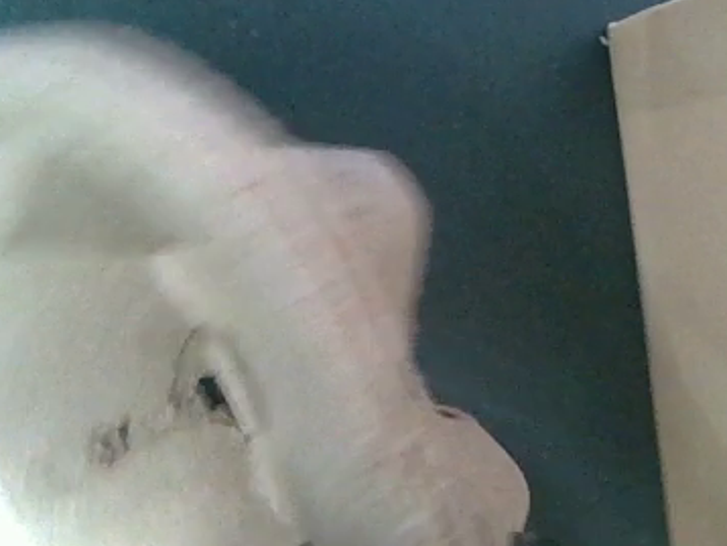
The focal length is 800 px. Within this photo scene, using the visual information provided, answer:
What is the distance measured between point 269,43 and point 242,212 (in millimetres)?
64

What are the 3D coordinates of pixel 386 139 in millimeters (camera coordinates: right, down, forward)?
(5, -26, 157)

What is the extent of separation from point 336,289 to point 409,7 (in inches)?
3.31

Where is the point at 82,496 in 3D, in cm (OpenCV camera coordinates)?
(-4.5, 3.6, 12.7)

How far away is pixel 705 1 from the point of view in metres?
0.14

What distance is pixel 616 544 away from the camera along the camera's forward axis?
17.7 centimetres

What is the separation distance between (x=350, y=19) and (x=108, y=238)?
0.07m

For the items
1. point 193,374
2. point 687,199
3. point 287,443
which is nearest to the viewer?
point 287,443

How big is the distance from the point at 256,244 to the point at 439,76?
0.257ft

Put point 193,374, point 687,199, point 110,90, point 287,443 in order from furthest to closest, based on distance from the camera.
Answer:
1. point 687,199
2. point 193,374
3. point 110,90
4. point 287,443

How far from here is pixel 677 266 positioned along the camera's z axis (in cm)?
15.9

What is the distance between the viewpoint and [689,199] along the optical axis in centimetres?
15.2

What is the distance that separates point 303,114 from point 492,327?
0.06m

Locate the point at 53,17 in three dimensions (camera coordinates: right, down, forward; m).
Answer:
(-0.053, -0.044, 0.141)

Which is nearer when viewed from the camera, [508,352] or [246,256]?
[246,256]

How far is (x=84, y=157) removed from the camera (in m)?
0.11

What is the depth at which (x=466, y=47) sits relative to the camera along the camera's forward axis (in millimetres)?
160

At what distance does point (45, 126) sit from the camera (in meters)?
0.11

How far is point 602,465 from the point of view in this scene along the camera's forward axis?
0.17 metres

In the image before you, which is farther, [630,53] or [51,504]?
[630,53]

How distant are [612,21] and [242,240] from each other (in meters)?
0.11

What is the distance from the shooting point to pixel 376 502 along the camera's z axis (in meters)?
0.08

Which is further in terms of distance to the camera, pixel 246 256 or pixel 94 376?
pixel 94 376
